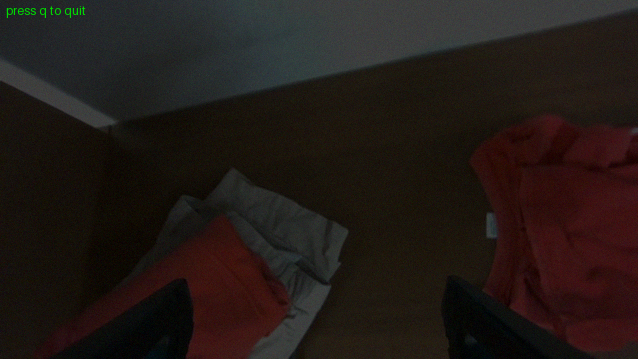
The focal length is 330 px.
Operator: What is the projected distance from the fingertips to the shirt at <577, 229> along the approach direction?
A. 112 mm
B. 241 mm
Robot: B
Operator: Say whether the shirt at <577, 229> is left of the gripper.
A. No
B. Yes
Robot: A
